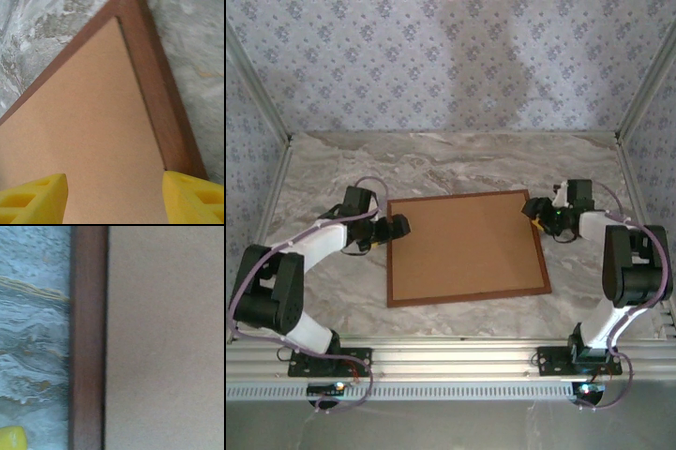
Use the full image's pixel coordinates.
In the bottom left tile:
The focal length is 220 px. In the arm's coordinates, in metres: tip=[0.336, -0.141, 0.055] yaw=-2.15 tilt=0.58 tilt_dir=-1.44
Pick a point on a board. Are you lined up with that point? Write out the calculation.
Board: pixel (198, 347)
Where the gripper would land: (106, 415)
Offset right in the image: about 0.060 m
Offset up in the image: about 0.038 m
Image right, in the arm's axes = (cos(yaw), sin(yaw)) = (cos(-2.15), sin(-2.15)) = (-0.547, -0.837)
Image up, in the arm's axes = (-sin(yaw), cos(yaw)) = (0.837, -0.547)
Move = offset right * image right + offset up * image up = 0.060 * (-0.547, -0.837) + 0.038 * (0.837, -0.547) = (-0.001, -0.071) m
Target = tip + move = (0.336, -0.141) + (-0.001, -0.071) = (0.335, -0.212) m
Distance to move = sqrt((-0.001)^2 + (-0.071)^2) = 0.071 m
Lined up (within 0.02 m)? 0.071 >= 0.02, so no
